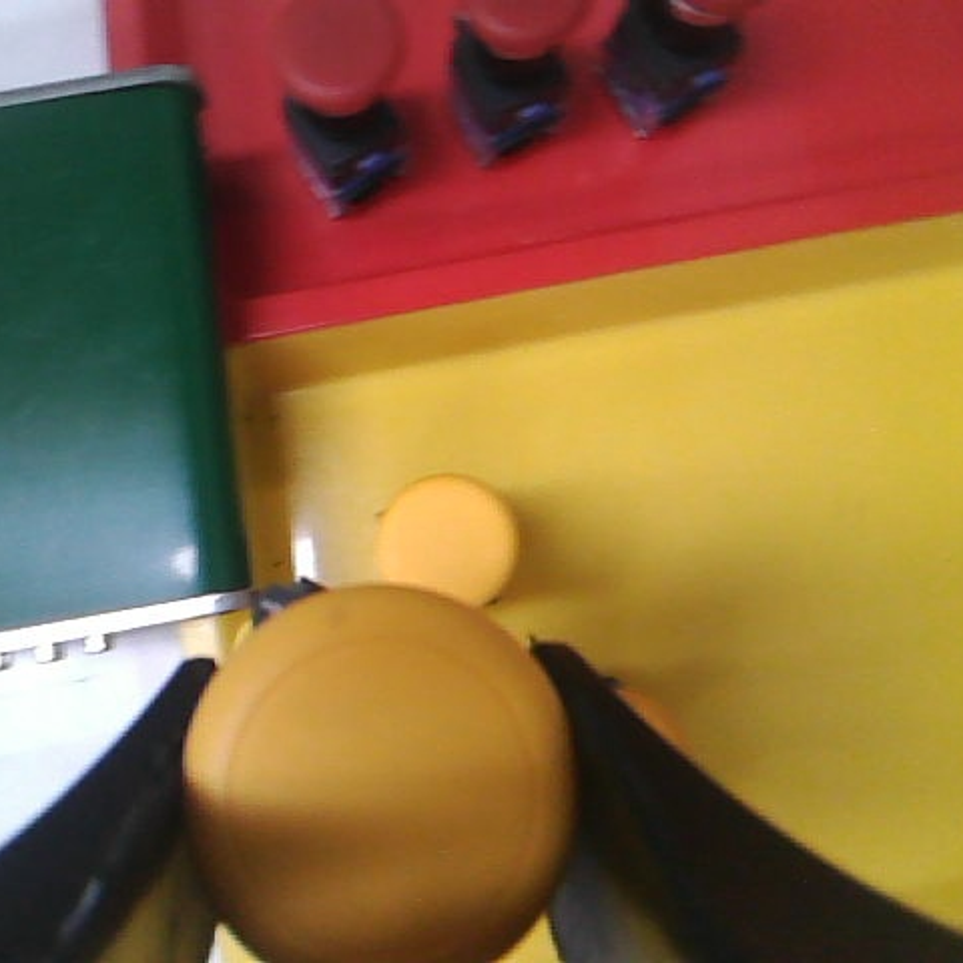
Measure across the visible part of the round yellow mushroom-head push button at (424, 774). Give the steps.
Real span ≈ 3.5 cm
Edge pixels: (187, 774), (570, 774)
Span in pixels = 570 - 187 = 383 px
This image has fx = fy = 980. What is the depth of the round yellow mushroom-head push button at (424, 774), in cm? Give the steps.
Distance from the camera = focal length · real span / span in pixels = 980 · 3.5 / 383 = 9.0 cm
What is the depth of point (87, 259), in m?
0.290
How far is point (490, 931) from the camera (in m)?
0.086
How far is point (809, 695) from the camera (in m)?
0.330
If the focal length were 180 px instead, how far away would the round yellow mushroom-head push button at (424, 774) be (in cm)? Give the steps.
Distance from the camera = focal length · real span / span in pixels = 180 · 3.5 / 383 = 1.6 cm
